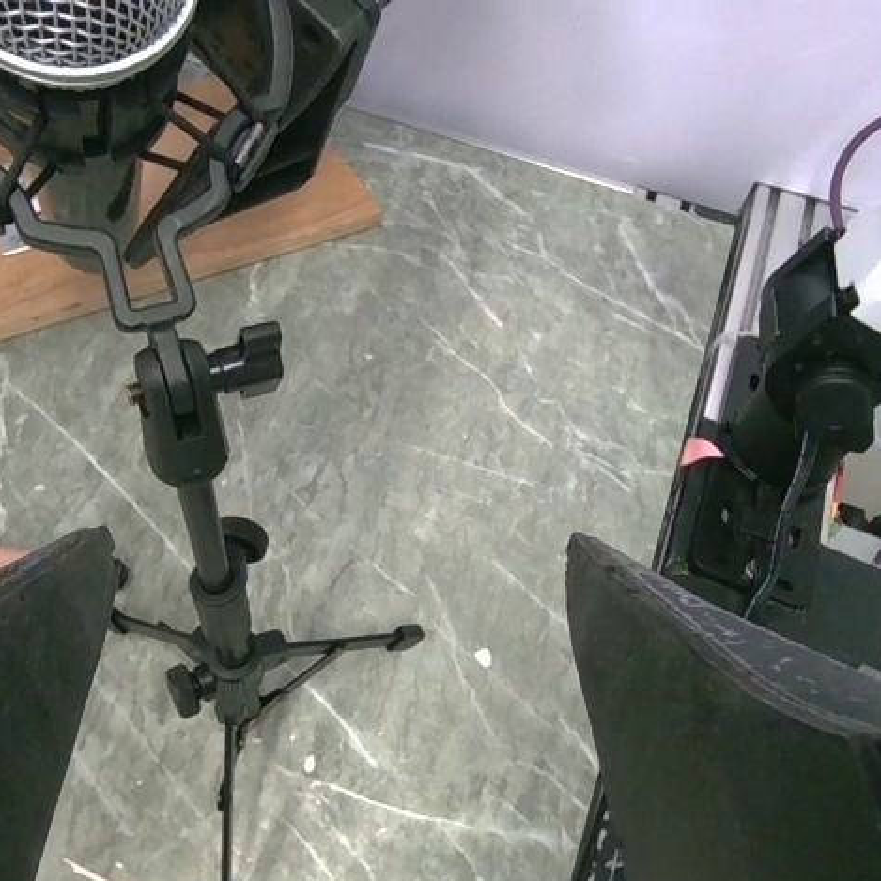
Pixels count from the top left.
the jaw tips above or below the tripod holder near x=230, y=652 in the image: above
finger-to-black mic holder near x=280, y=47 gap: 0.158 metres
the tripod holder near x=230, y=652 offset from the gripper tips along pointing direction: 0.056 metres
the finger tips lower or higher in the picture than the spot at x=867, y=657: higher
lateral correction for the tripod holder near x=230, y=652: left
